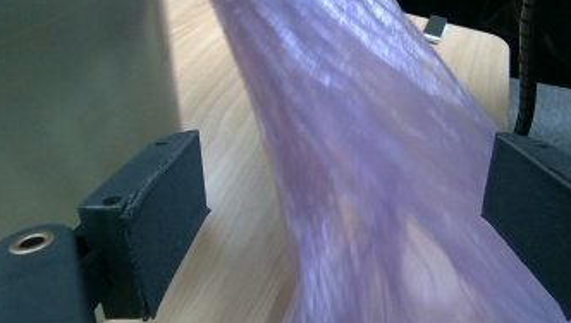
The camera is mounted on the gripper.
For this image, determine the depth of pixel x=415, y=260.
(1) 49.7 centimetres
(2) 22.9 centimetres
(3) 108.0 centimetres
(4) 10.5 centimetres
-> (2)
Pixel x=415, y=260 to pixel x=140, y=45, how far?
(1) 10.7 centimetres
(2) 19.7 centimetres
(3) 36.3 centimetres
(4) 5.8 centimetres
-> (2)
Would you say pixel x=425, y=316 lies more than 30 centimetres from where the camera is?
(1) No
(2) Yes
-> (1)
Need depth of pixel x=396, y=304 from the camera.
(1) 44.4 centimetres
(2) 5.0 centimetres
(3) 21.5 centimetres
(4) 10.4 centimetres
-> (3)
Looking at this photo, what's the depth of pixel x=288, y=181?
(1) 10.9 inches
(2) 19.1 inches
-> (1)
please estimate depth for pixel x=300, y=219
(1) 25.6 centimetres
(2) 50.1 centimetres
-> (1)
